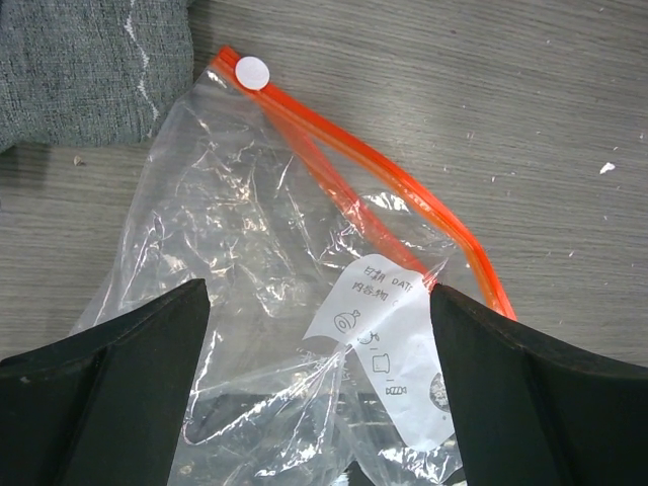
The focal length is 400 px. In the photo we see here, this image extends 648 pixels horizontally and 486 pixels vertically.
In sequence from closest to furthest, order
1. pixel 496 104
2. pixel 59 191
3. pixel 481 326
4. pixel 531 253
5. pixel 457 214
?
pixel 481 326 < pixel 59 191 < pixel 496 104 < pixel 457 214 < pixel 531 253

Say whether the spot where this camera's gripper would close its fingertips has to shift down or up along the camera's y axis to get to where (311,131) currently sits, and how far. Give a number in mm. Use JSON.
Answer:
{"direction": "up", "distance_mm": 76}

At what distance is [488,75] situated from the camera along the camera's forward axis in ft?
0.710

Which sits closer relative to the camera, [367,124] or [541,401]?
[541,401]

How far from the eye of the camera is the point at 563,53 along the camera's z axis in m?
0.220

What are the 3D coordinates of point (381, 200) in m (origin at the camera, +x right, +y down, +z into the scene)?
(0.034, -0.026, 0.235)

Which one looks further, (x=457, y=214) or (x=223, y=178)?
(x=457, y=214)

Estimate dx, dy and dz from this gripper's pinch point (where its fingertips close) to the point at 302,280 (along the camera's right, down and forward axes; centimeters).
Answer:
(-1.1, 0.5, 9.4)

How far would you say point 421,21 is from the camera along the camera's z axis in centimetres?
19.8

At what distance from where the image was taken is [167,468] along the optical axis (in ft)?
0.363

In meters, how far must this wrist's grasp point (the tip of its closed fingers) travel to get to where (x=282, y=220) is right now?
0.086

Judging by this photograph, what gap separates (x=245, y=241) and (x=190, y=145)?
0.197ft

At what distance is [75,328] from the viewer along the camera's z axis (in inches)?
9.00

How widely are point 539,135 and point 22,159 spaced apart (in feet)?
0.917

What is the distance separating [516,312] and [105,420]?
0.287 metres

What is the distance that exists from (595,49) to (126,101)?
0.820ft

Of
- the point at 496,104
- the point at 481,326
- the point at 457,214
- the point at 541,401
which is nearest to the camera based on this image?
the point at 541,401

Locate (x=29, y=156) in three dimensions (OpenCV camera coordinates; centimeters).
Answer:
(-14.1, -4.2, 18.7)

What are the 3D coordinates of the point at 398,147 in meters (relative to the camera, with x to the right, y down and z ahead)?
(0.042, -0.055, 0.223)

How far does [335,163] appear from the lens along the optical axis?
0.718 ft

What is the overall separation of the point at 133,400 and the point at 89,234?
14.9 centimetres

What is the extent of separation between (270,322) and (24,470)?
0.615ft

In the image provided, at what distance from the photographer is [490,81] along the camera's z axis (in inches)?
8.58

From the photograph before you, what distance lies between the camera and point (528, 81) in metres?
0.223

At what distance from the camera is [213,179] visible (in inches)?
8.27

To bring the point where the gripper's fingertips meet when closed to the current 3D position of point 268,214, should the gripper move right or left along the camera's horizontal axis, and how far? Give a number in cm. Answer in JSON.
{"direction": "left", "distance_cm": 2.9}

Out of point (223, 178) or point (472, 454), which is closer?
point (472, 454)
